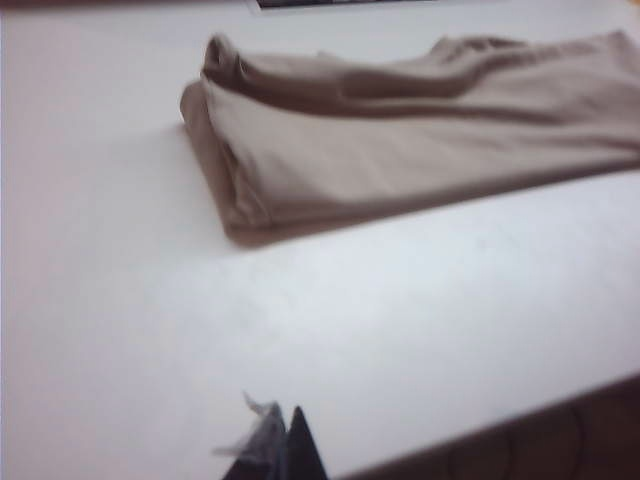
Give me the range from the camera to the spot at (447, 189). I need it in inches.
Close to 15.3 in.
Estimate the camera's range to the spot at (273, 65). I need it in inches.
I'd say 15.8 in.
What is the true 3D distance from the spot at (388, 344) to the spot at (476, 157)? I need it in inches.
Straight line: 8.4 in.
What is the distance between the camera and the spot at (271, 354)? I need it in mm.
Depth: 281 mm.
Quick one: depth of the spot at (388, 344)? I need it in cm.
I'd estimate 29.0 cm.
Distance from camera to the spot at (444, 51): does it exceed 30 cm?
yes
